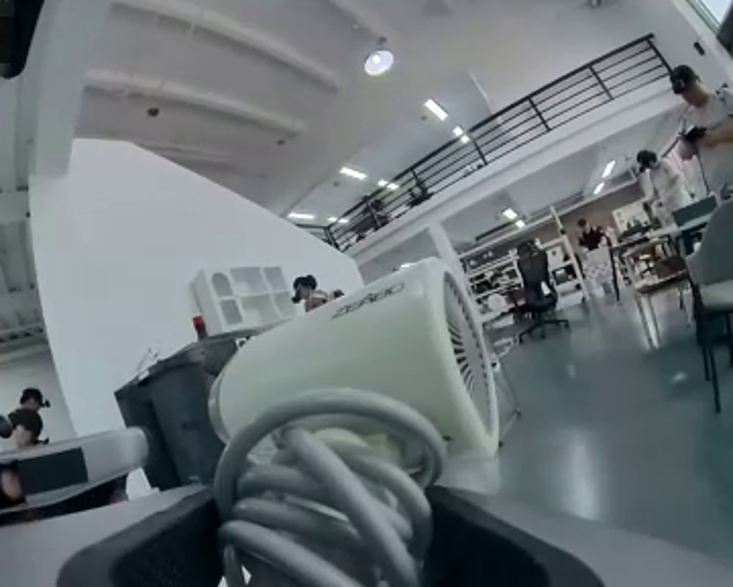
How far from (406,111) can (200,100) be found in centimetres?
402.5

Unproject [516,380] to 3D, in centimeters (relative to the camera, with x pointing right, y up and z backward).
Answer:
(125.9, -68.7, -239.3)

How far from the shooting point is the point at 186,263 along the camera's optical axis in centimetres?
258.1

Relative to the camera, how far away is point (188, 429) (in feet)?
3.75

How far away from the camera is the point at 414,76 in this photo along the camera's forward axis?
5833 millimetres

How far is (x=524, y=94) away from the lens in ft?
16.21

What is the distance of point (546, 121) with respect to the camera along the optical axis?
179.96 inches

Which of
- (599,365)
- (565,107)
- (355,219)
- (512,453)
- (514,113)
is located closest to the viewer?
(512,453)

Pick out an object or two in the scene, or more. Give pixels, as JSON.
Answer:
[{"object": "grey cord", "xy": [320, 512]}]

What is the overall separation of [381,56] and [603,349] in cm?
497.2

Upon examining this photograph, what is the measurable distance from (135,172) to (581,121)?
6.04 m

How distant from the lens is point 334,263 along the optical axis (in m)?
4.30

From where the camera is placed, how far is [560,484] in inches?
38.83

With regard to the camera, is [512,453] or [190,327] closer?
[512,453]

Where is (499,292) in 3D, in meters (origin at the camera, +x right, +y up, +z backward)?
(2.429, 0.055, -5.479)

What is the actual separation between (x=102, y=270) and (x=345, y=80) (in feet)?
20.15

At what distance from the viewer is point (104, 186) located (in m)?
2.21

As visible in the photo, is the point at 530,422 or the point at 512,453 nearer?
the point at 512,453
